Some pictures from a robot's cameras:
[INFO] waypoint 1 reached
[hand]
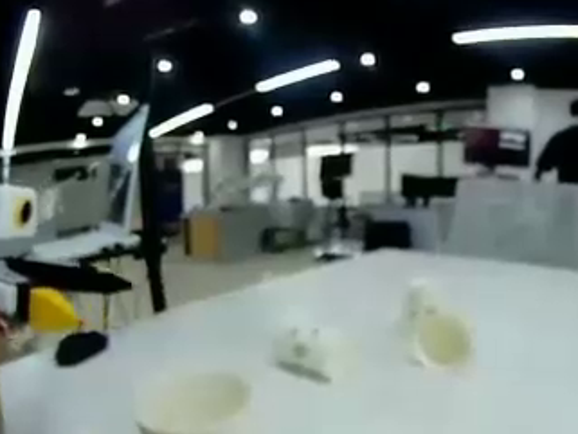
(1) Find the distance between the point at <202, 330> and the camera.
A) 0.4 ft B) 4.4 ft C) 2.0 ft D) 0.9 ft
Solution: C
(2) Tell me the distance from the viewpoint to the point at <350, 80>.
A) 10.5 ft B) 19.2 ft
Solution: B
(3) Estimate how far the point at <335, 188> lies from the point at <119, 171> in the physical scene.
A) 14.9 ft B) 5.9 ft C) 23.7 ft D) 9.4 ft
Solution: A
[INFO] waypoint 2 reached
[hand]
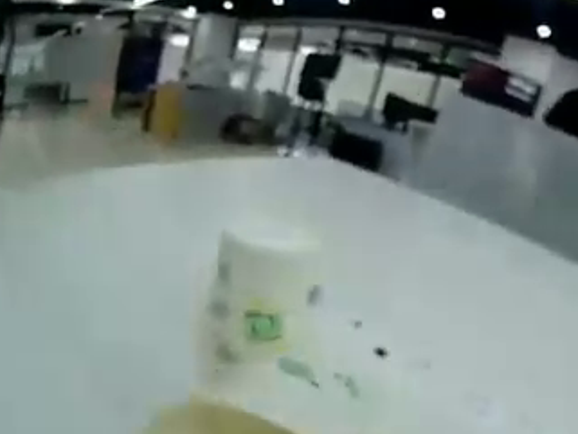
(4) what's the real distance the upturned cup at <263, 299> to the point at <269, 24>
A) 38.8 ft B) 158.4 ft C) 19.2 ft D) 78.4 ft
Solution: C
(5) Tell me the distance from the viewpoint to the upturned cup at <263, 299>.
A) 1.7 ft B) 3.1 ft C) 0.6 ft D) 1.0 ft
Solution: C
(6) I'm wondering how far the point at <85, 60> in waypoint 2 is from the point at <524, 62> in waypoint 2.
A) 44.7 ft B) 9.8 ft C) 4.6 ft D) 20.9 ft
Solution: D
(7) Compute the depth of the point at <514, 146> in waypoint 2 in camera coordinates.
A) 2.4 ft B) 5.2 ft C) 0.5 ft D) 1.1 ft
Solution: A
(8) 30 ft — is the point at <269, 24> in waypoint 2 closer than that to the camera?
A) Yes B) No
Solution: A
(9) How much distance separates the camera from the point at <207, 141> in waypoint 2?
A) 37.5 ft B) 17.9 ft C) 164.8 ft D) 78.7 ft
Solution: B
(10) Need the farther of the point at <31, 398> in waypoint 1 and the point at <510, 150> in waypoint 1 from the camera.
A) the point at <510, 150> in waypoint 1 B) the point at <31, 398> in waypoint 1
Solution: A
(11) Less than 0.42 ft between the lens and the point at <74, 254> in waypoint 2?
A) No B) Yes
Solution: A
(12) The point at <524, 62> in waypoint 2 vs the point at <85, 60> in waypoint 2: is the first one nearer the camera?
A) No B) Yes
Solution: B
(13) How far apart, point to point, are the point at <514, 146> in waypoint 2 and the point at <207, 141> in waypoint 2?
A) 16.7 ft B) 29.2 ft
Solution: A
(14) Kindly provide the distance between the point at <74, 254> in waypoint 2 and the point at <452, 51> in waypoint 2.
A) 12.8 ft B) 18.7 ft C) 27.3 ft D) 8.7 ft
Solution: B
